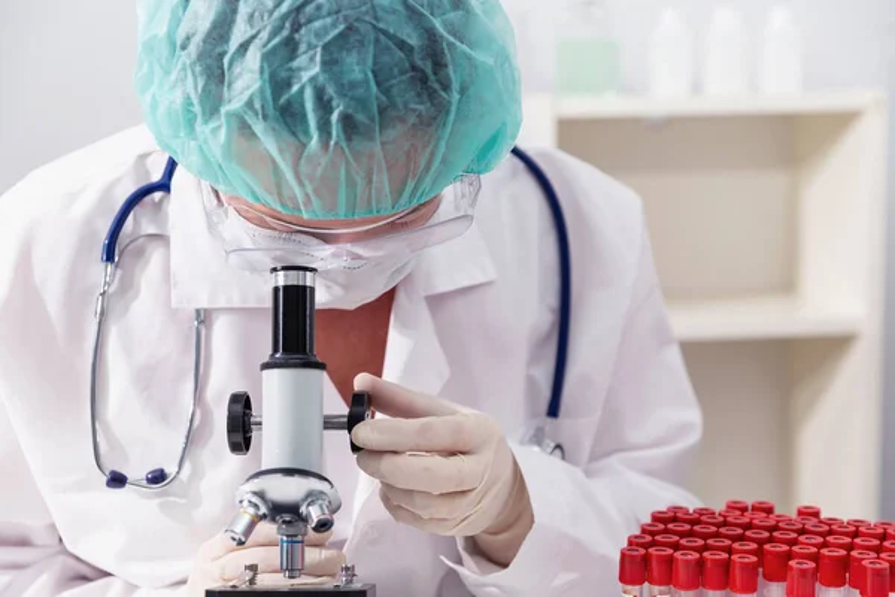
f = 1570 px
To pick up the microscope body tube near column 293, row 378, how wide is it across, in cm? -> 3.8
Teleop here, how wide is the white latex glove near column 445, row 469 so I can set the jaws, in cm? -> 9.6
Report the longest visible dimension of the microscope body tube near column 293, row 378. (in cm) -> 12.5
